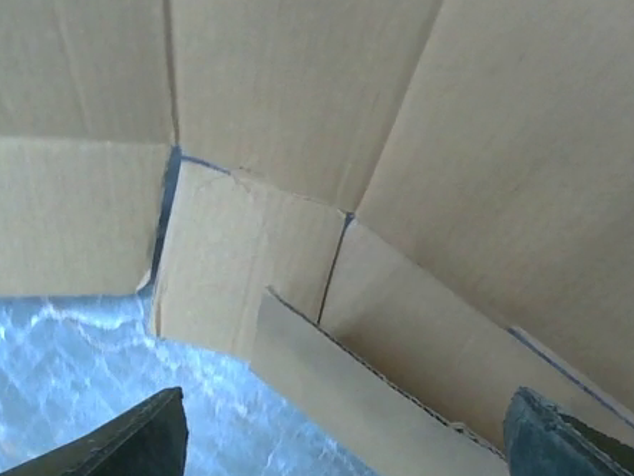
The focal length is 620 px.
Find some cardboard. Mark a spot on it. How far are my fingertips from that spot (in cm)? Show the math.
Where the fingertips would meet: at (344, 400), depth ~ 15.0 cm
Cardboard: at (250, 238), depth ~ 19.9 cm
Forward = object depth - fingertip depth = 19.9 - 15.0 = 4.9 cm
Right of the fingertips ~ -3.1 cm
Down from the fingertips ~ -4.6 cm
Distance = sqrt(forward**2 + right**2 + down**2) = sqrt(4.9**2 + (-3.1)**2 + (-4.6)**2) = 7.4 cm
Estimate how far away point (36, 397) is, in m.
0.233
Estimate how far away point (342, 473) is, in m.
0.213
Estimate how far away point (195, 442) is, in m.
0.222
